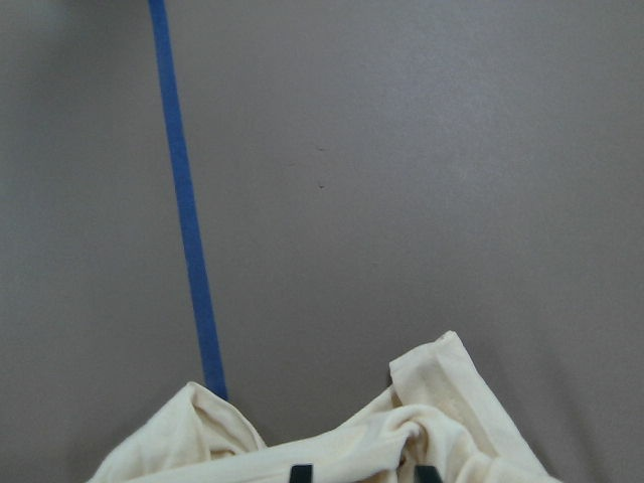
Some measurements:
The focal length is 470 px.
Relative to the camera, point 262,168 sits at a depth of 25.5cm.
The distance between the lens and point 354,437 is 19.9cm.
The difference in camera distance, point 489,65 minus point 529,358, is 4.0cm.
